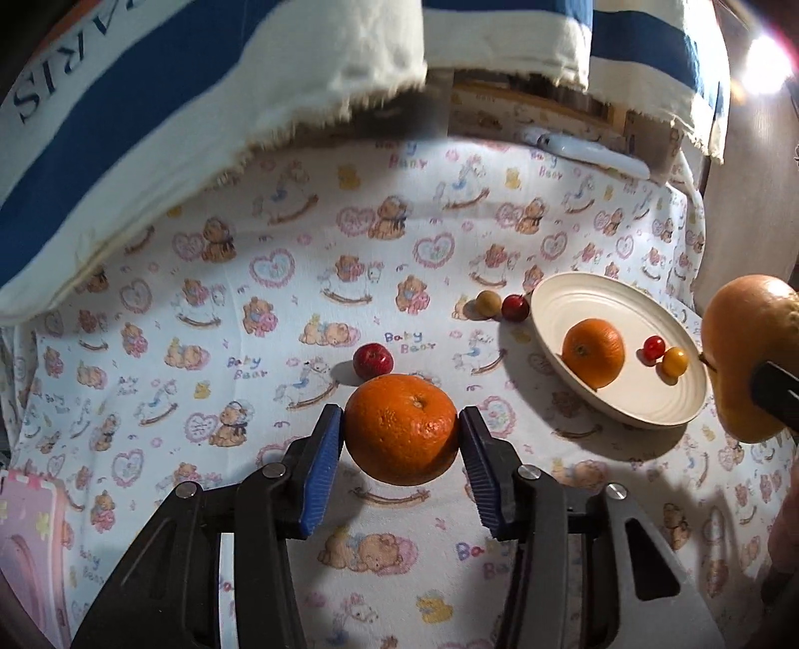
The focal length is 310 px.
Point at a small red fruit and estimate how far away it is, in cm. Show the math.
Pixel: (373, 358)
Endpoints: (353, 366), (391, 354)
Apparent size = √((391 − 353)² + (366 − 354)²) = 40 px
Real size ≈ 2.7 cm
Distance from the camera = focal length × real size ÷ apparent size = 310 × 2.7 ÷ 40 = 20.9 cm
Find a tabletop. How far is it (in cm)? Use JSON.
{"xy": [390, 529], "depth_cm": 13.6}
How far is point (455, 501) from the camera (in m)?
0.147
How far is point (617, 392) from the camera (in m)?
0.193
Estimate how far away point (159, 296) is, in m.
0.199
